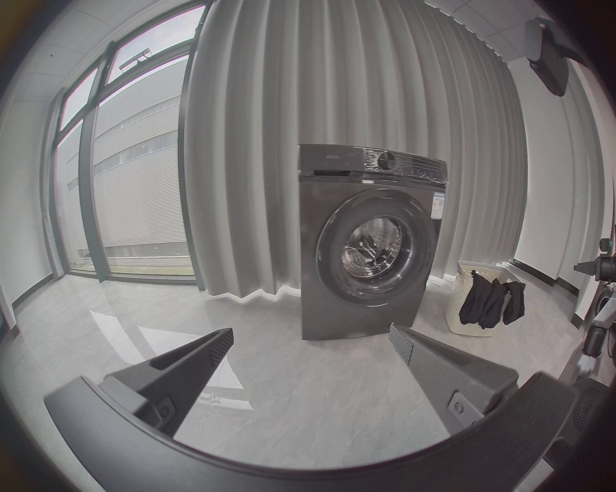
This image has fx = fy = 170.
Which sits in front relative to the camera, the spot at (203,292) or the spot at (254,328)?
The spot at (254,328)
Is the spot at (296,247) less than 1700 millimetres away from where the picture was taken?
Yes
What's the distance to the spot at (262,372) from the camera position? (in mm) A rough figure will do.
582 millimetres
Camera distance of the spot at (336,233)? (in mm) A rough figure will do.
543 millimetres
